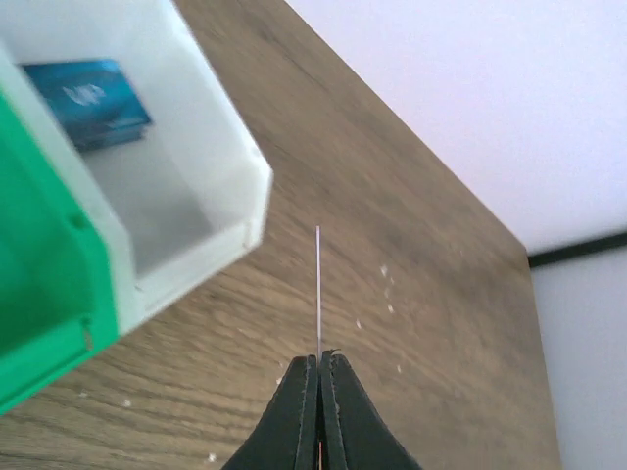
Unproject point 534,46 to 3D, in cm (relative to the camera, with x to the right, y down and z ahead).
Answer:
(27.9, -24.7, 48.9)

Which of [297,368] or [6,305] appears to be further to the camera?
[6,305]

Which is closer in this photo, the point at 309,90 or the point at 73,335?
the point at 73,335

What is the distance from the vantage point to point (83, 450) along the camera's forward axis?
0.207 meters

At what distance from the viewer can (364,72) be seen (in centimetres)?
56.1

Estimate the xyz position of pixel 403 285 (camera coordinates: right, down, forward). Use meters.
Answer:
(0.105, 0.058, 0.473)

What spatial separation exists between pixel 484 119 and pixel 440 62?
128mm

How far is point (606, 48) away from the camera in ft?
1.565

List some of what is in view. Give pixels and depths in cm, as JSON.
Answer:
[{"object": "white tray", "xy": [220, 186], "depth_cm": 27.9}, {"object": "blue card", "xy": [86, 98], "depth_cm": 25.1}]

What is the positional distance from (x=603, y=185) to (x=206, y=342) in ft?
2.401

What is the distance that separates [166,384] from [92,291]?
9.8 cm

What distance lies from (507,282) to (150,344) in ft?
2.199

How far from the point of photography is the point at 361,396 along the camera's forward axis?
0.070 metres

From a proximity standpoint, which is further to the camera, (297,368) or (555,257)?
(555,257)

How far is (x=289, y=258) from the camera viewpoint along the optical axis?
356 millimetres

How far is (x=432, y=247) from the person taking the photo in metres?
0.558

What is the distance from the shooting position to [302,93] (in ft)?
1.479

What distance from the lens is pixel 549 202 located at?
0.734 m
